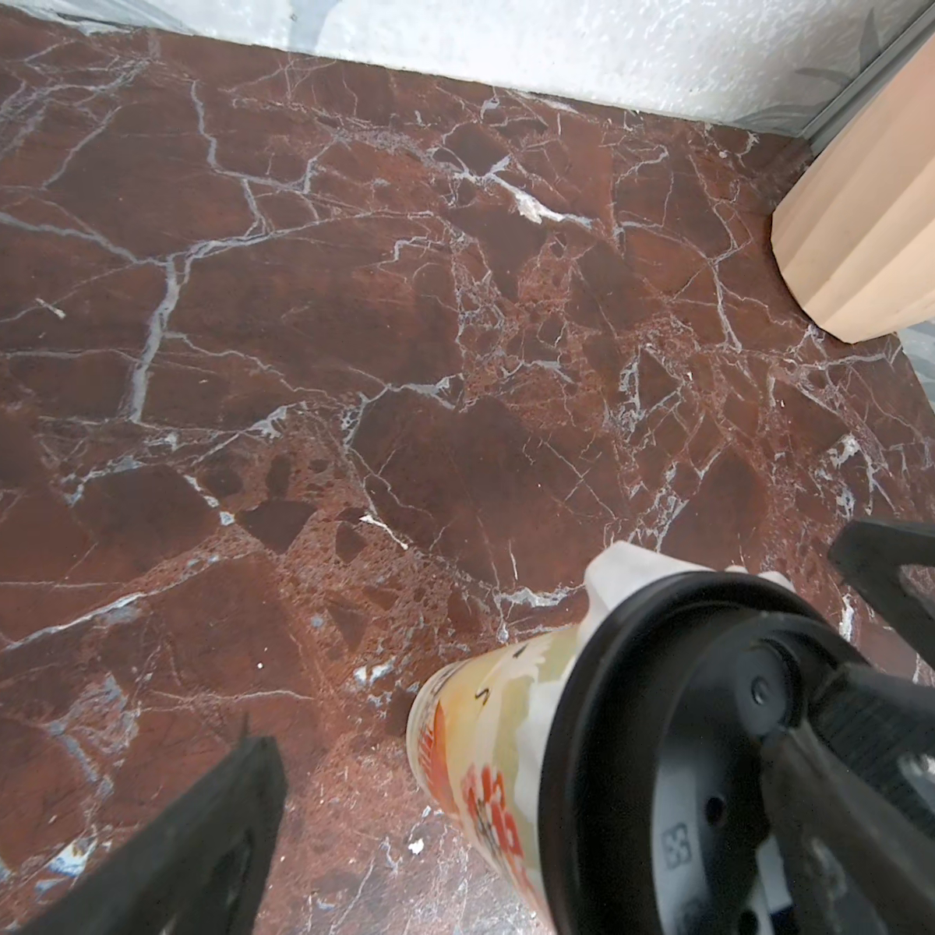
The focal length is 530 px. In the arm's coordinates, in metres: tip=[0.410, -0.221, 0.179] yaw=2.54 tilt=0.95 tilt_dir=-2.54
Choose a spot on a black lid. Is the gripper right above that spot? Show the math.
Black lid: pixel (694, 667)
Spot straight below the gripper: (356, 724)
Error right in the picture: about 0.029 m
Error up in the picture: about 0.015 m
Picture right, in the arm's axes = (cos(yaw), sin(yaw)) = (cos(2.54), sin(2.54)) = (-0.824, 0.566)
Picture up, in the arm's axes = (-sin(yaw), cos(yaw)) = (-0.566, -0.824)
Move = error right * picture right + error up * picture up = 0.029 * (-0.824, 0.566) + 0.015 * (-0.566, -0.824) = (-0.032, 0.004) m
Target = tip + move = (0.410, -0.221) + (-0.032, 0.004) = (0.378, -0.217) m
Length of the move = sqrt((-0.032)^2 + 0.004^2) = 0.032 m
Lined up (within 0.02 m)? 0.032 >= 0.02, so no
